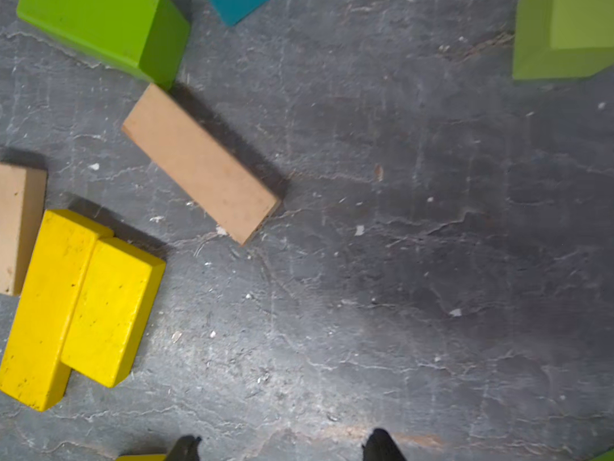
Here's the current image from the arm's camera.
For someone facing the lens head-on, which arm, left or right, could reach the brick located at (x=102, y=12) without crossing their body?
Right

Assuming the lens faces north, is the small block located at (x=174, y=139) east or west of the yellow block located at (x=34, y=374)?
East

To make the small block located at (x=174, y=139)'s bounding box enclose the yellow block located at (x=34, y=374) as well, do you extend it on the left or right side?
Left

